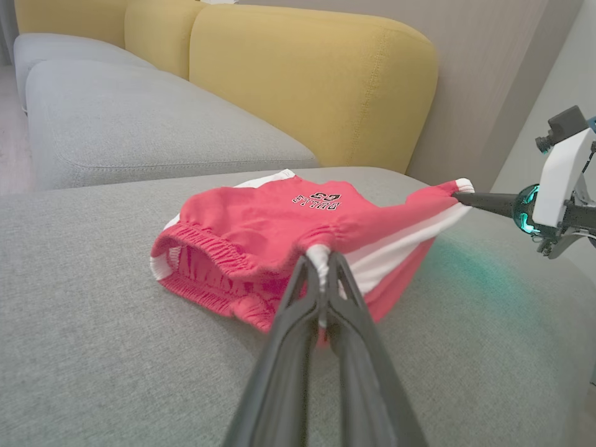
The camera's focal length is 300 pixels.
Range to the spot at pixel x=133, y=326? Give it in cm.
19.2cm.
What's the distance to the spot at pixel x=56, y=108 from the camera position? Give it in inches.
27.2in.
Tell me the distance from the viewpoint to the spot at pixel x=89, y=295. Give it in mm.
206mm.
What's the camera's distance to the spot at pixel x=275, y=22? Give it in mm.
967mm.
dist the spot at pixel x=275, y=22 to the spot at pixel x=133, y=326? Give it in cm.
103.8cm.
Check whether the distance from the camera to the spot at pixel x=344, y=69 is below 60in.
Yes.
